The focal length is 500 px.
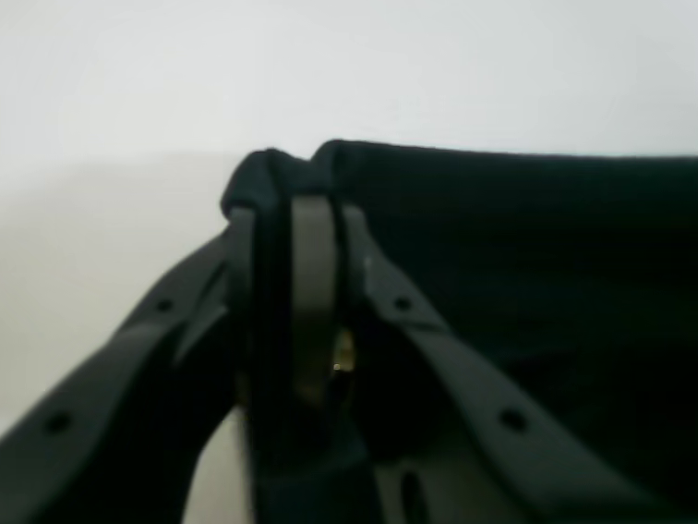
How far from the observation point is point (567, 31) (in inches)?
5.59

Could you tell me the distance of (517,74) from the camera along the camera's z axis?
0.479 ft

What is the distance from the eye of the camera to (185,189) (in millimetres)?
172

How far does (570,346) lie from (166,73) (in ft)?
0.514

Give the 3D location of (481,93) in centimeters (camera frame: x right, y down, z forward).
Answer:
(3.7, -4.8, 14.8)

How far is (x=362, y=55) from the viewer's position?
152 mm

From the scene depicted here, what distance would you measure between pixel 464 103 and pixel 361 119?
0.099ft

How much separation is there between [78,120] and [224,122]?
0.190ft

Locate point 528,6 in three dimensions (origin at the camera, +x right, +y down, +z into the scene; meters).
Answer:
(0.048, -0.070, 0.142)

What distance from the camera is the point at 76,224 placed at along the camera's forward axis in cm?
18.3

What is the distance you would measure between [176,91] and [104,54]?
31 mm

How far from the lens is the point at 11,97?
0.175m

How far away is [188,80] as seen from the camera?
163 mm

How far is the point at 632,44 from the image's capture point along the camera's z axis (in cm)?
14.0

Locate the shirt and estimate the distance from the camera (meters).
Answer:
(615, 289), 0.159 meters
